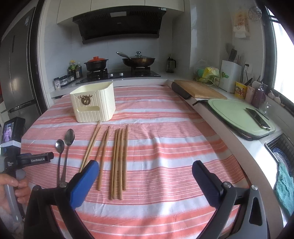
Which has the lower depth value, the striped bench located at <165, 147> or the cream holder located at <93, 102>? The striped bench.
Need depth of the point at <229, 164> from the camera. 22.9 cm.
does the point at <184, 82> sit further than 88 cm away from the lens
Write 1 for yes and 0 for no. 0
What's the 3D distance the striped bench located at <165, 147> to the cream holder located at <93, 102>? 28.3 cm.
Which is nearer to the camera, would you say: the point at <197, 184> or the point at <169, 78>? The point at <197, 184>.
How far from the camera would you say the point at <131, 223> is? 13.9 cm.
